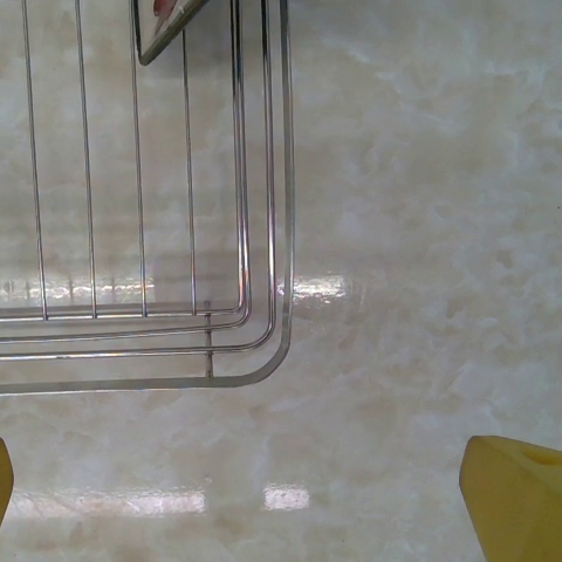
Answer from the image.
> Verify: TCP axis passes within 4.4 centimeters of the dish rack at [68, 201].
no
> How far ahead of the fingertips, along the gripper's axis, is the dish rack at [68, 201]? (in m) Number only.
0.218
